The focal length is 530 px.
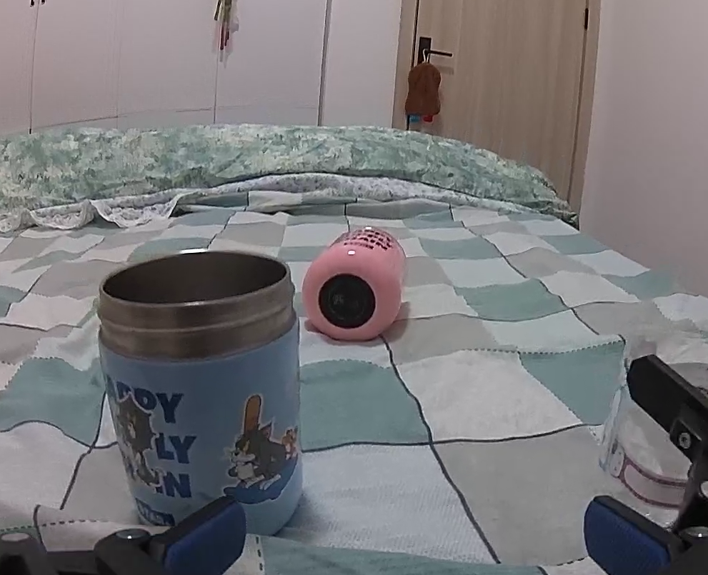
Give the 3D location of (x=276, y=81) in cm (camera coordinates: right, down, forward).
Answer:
(-33.2, -85.0, 207.2)

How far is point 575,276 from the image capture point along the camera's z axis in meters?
0.59

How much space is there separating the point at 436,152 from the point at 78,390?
3.245ft

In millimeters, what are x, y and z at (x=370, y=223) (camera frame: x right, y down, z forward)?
(27, -111, 921)

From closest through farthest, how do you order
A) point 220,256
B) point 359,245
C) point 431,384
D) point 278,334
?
point 278,334 < point 220,256 < point 431,384 < point 359,245

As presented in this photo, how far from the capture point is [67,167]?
1.06 meters

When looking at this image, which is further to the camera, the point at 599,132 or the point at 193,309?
the point at 599,132

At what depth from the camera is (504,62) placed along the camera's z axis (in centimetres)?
214.5

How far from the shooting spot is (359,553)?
0.567ft

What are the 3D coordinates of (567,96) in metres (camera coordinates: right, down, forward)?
(0.941, -0.907, 2.213)

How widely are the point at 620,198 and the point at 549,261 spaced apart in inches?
68.14

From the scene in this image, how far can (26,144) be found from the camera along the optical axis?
1.10 m

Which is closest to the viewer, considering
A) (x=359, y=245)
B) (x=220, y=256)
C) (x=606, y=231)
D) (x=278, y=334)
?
(x=278, y=334)

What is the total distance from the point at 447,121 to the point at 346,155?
4.301ft

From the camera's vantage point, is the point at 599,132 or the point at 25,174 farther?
the point at 599,132

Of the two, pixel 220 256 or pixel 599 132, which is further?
pixel 599 132

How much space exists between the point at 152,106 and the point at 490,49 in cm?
143.1

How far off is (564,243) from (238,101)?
5.524 feet

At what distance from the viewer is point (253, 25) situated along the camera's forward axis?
1.99m

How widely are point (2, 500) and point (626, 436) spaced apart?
27.7 centimetres

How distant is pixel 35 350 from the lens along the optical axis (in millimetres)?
375

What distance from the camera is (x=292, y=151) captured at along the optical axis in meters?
1.04

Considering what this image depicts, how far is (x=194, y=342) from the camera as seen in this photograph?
0.17 metres
